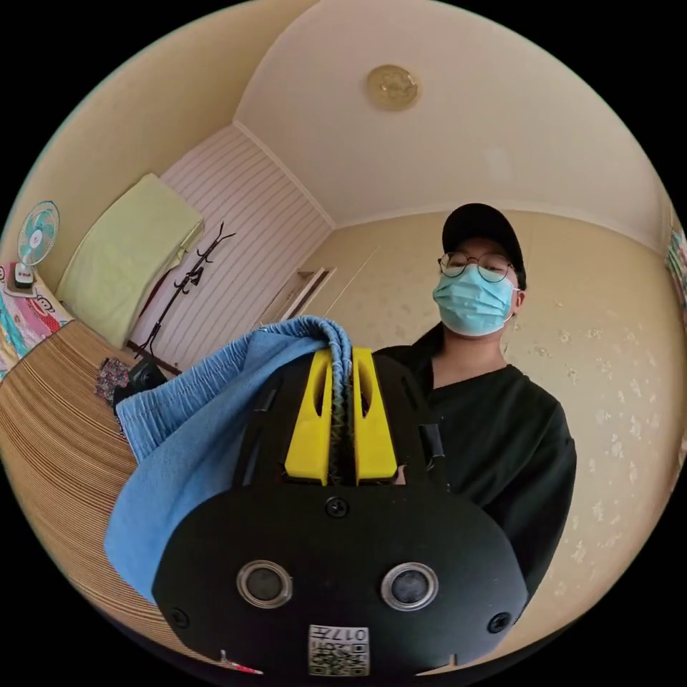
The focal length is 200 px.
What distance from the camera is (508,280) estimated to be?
254mm

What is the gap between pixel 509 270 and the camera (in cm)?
25.6

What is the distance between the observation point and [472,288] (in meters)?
0.274

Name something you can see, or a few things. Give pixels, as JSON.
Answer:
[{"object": "woven bamboo bed mat", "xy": [50, 429]}, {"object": "blue denim jeans", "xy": [193, 429]}]
